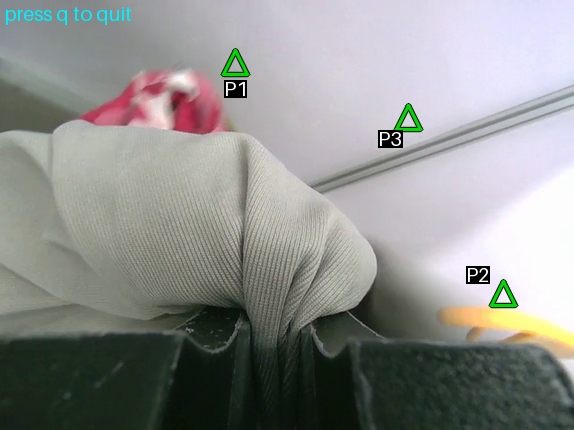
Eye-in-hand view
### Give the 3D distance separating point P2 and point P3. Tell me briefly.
~0.367 m

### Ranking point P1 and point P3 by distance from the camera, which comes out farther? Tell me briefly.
Point P3 is the farther one.

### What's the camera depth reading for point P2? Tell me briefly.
Point P2 sits about 0.624 m away.

